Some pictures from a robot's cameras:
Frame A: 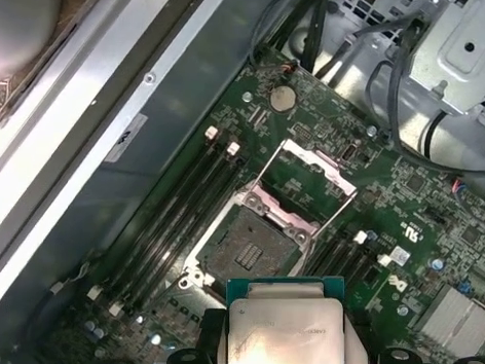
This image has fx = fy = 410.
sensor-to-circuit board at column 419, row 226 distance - 31 centimeters
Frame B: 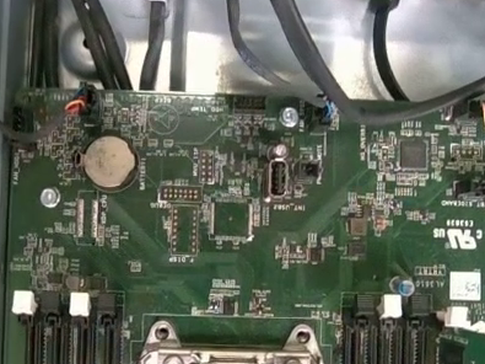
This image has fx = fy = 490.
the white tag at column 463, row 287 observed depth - 20 centimeters
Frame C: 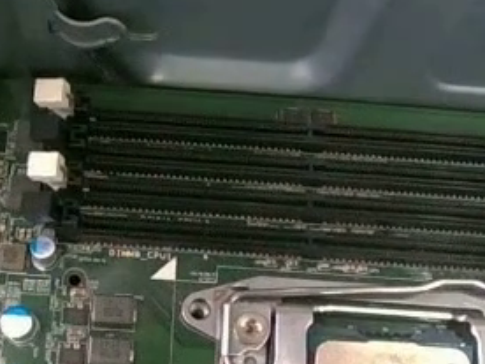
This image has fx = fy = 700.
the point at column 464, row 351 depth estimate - 18 centimeters
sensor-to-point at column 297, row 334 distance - 17 centimeters
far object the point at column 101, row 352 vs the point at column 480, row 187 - The point at column 480, row 187
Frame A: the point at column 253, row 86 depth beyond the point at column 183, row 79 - 9 centimeters
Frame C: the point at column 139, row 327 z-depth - 17 centimeters
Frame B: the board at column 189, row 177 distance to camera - 20 centimeters
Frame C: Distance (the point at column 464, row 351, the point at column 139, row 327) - 8 centimeters
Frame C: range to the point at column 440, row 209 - 19 centimeters
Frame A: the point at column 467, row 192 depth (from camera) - 31 centimeters
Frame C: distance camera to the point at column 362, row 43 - 18 centimeters
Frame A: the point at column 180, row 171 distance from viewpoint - 32 centimeters
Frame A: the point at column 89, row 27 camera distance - 35 centimeters
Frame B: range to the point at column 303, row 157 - 20 centimeters
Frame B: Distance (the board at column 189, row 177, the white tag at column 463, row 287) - 12 centimeters
